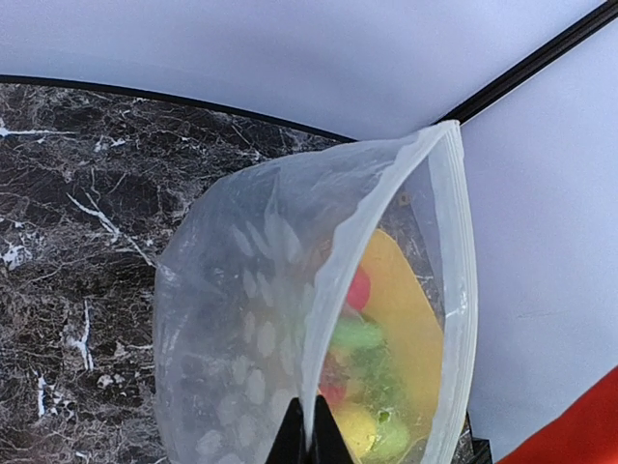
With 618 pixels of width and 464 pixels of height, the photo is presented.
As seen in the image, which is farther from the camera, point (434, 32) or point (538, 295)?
point (538, 295)

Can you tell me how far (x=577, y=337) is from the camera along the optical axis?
17.77 inches

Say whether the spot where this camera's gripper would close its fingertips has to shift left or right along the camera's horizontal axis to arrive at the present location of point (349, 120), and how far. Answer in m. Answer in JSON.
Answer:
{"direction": "right", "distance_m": 0.097}

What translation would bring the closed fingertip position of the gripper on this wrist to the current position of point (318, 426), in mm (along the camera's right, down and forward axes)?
(2, -6, -20)

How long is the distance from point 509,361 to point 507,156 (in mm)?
432

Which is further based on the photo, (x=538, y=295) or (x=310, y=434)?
(x=538, y=295)

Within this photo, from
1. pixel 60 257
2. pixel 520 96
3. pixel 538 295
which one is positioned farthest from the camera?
pixel 520 96

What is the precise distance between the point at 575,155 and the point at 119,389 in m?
0.80

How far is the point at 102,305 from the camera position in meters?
0.29

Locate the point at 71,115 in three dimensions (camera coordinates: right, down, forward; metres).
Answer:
(-0.298, -0.153, 0.341)

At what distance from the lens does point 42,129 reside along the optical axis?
310 mm

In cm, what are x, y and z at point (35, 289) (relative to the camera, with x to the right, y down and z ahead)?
(-26.6, 5.6, 25.5)

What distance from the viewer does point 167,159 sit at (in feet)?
1.33

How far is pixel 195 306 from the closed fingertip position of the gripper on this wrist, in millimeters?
137

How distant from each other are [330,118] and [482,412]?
2.349 feet

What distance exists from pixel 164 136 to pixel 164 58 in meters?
0.12

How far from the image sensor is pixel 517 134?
580 millimetres

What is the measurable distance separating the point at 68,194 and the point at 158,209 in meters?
0.11

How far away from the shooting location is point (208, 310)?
198 mm

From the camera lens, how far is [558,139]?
0.50 metres

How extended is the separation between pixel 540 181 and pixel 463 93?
0.25 metres

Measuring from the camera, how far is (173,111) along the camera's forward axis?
440mm

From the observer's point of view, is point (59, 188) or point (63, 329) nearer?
point (63, 329)

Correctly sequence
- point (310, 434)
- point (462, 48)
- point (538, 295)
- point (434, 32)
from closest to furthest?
point (310, 434) → point (434, 32) → point (462, 48) → point (538, 295)

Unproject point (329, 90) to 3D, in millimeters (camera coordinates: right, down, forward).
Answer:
(52, -255, 553)

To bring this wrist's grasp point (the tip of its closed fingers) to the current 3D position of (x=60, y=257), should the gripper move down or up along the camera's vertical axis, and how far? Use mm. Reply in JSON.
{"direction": "up", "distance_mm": 29}

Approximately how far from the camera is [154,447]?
26.3 centimetres
